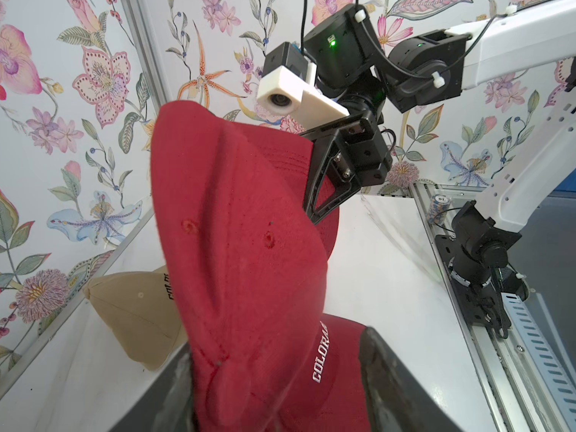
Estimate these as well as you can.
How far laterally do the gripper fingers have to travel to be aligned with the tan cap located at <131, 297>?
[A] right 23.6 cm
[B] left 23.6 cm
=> B
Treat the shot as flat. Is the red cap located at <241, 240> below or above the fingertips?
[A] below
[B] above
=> B
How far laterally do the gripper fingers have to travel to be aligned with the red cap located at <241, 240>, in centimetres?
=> left 1.9 cm
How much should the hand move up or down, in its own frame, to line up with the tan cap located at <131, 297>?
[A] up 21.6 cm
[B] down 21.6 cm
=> B
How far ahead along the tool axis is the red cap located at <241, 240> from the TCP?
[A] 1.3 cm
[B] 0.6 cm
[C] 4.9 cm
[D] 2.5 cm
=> D
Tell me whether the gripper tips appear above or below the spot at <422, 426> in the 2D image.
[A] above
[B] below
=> A
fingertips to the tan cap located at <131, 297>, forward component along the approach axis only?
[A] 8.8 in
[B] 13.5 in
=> A
